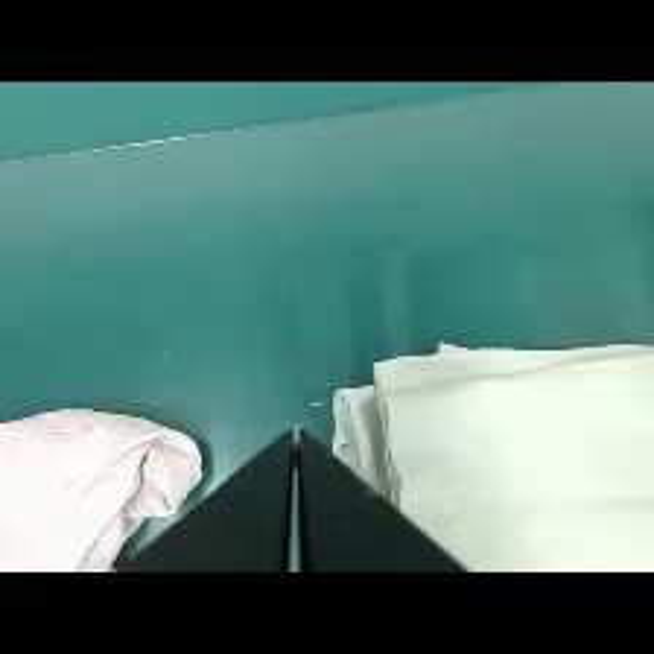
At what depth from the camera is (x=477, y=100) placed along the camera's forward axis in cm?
58.3

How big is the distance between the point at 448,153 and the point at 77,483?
14.80 inches

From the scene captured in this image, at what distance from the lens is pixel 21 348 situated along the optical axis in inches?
20.59

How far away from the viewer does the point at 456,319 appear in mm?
522

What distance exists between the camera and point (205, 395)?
1.668 ft

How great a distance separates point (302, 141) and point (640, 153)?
0.893 ft

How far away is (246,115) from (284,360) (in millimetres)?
219

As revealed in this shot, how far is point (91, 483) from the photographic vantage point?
0.43 m

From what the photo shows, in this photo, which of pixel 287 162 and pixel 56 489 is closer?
pixel 56 489

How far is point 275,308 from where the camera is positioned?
52.8 cm

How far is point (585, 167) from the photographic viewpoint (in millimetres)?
559

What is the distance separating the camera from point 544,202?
551mm

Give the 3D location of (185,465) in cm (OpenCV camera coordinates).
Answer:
(-7.7, 8.2, 45.2)

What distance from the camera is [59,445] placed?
0.43m

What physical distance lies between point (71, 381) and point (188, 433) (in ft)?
0.32

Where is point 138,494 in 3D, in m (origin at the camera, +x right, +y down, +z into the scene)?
(-0.104, 0.098, 0.439)

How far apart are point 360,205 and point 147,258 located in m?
0.17

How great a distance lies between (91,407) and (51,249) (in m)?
0.14

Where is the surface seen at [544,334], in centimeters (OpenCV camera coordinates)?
(17.6, -0.3, 51.6)
